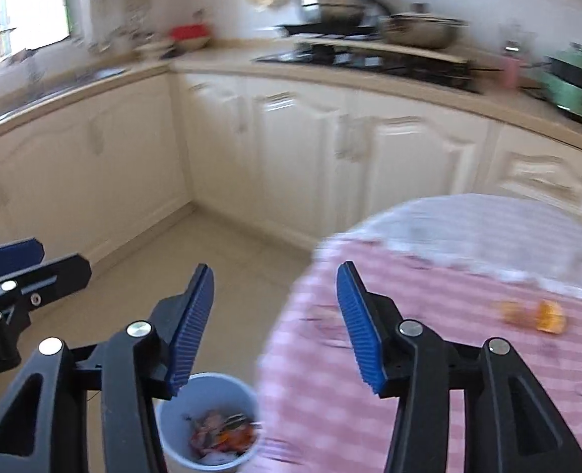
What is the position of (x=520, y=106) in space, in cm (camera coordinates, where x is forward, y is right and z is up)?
(59.5, 60.9, 30.9)

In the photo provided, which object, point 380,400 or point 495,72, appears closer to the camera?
point 380,400

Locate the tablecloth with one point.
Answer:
[575,401]

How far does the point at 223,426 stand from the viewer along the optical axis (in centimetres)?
73.1

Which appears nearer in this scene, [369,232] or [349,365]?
[349,365]

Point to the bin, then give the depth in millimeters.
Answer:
[241, 390], 654 millimeters

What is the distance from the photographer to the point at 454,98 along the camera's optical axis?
62.8 centimetres

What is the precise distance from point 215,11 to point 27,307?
188.2cm

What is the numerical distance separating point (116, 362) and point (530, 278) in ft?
1.272

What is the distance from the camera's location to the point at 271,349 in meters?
0.251

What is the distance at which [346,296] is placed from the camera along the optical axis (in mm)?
112

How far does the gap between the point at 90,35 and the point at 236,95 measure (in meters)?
1.003

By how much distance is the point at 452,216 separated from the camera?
1.248ft

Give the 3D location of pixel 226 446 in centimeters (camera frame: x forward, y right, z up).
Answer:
(68.9, -16.1, -57.8)

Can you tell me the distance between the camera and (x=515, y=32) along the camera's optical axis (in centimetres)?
74.8

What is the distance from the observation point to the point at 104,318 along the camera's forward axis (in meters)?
1.028

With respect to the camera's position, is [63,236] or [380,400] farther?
[63,236]

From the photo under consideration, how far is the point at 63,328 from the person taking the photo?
0.957m

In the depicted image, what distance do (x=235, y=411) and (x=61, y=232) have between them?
89.7 cm
